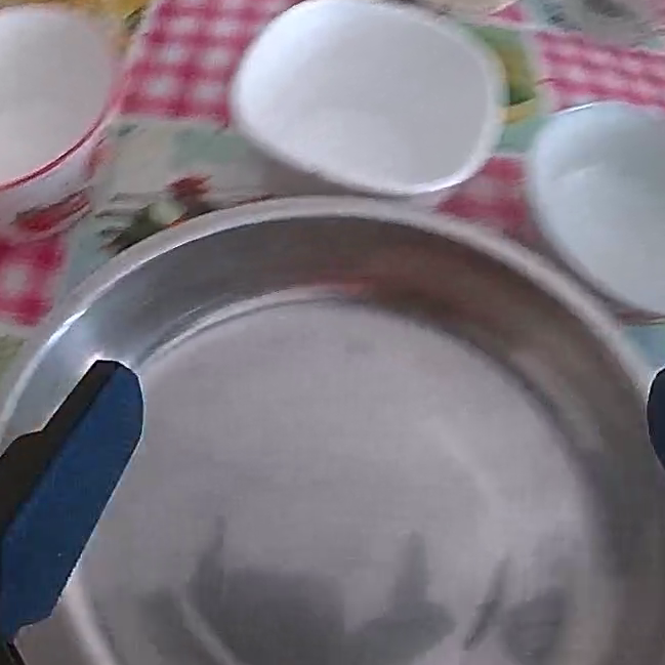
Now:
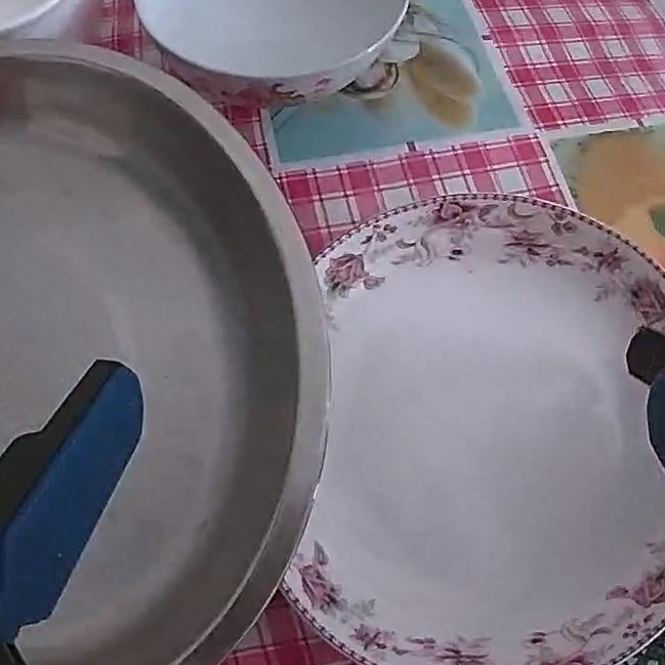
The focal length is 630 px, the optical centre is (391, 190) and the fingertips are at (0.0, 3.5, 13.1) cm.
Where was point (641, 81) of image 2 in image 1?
out of view
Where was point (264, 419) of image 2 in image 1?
[640, 644]
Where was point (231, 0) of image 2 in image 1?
[590, 204]
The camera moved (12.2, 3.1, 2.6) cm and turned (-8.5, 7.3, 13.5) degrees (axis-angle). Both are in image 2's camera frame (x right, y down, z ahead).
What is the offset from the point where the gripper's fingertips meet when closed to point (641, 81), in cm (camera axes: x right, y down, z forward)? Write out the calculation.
In image 1: out of view, so can't triangulate
Depth by eye ~ 32.5 cm
Right of the camera ~ 13.9 cm
Down from the camera ~ -6.0 cm
From the fingertips = (right, down, depth) - fingertips = (13.9, -6.0, 32.5) - (0.0, 3.5, 13.1) = (13.9, -9.5, 19.4) cm
Between the fingers? no
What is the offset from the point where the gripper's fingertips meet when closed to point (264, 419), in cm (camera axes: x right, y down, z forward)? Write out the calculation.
In image 1: (640, 644)
Lens distortion: too large to triangulate
Depth by eye ~ 16.9 cm
Right of the camera ~ -3.6 cm
Down from the camera ~ 6.5 cm
From the fingertips = (right, down, depth) - fingertips = (-3.6, 6.5, 16.9) - (0.0, 3.5, 13.1) = (-3.6, 3.0, 3.8) cm
Between the fingers? no
